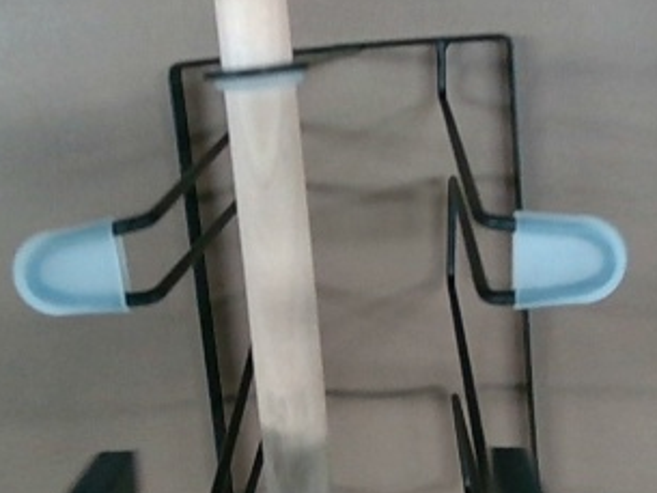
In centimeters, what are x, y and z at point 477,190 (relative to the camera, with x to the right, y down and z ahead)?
(5.8, -2.2, 32.5)

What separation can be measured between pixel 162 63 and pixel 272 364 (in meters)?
0.199

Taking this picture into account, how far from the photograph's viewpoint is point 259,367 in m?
0.160

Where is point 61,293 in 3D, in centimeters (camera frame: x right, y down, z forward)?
(-5.9, 1.0, 18.9)

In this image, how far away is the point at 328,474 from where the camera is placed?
174mm

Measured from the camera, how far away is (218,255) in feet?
1.127

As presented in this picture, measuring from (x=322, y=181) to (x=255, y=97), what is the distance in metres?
0.185

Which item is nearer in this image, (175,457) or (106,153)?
(106,153)

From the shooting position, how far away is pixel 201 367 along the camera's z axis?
35.6 cm

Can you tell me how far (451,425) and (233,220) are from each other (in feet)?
0.404

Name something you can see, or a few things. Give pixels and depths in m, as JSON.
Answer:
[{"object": "rod", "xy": [281, 334], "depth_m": 0.156}]

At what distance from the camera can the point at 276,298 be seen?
15.4cm

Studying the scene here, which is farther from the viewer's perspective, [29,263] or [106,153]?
[106,153]

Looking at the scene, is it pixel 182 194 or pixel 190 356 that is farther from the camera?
pixel 190 356

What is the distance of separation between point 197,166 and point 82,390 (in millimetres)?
113

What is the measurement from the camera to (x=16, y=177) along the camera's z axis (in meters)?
0.344

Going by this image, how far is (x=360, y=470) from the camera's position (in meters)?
0.360

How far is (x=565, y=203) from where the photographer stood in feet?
1.060
